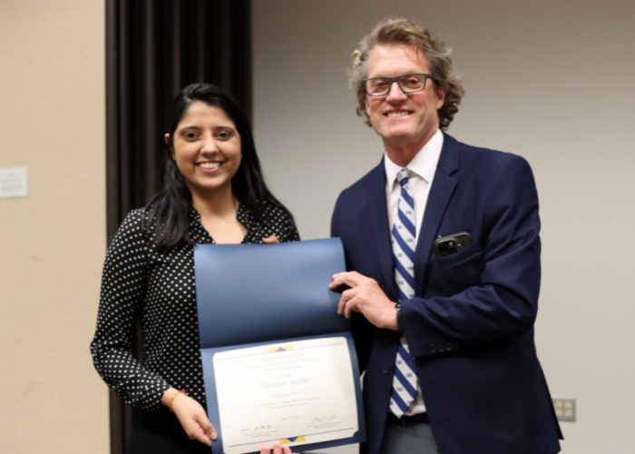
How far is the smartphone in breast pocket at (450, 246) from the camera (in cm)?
152.8
